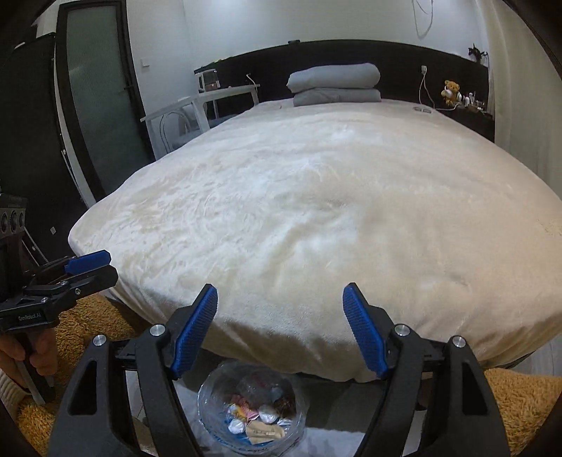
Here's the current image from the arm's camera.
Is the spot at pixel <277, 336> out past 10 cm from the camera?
Yes
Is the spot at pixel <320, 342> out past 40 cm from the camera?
No
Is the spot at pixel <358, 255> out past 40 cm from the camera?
No
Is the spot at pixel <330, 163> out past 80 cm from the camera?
No
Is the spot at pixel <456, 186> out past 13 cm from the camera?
Yes
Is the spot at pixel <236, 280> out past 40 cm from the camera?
No
